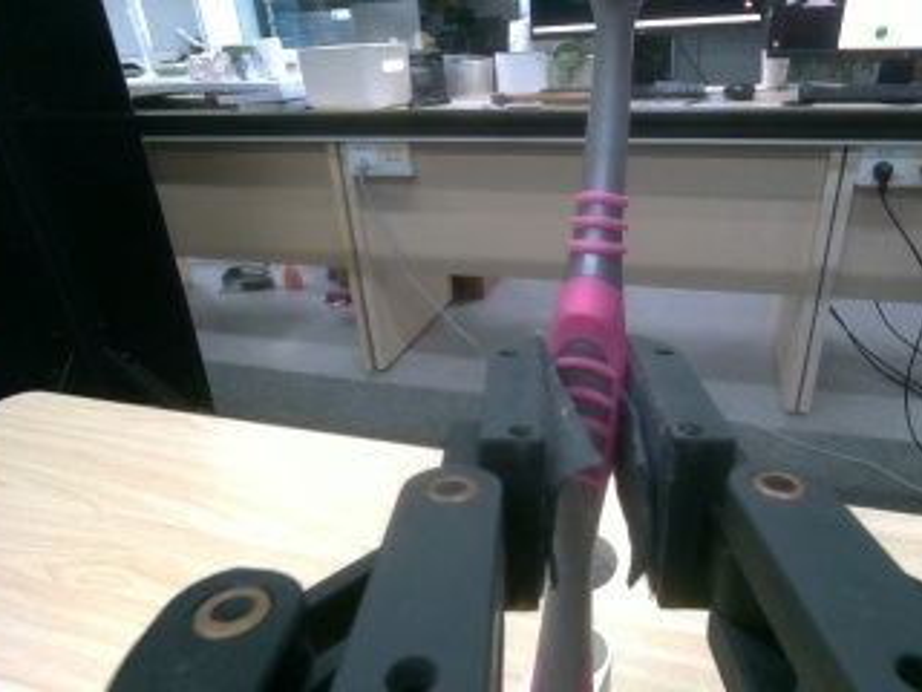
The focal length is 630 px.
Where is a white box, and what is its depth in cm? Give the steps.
Pixel: (355, 73)
Edge pixels: (303, 76), (407, 76)
Size in pixels = 407 - 303 = 104 px
Physical size ≈ 24.7 cm
Distance from the camera = focal length × physical size / size in pixels = 630 × 24.7 / 104 = 149.6 cm
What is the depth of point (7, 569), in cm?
37.9
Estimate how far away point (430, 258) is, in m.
1.699
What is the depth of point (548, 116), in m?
1.200
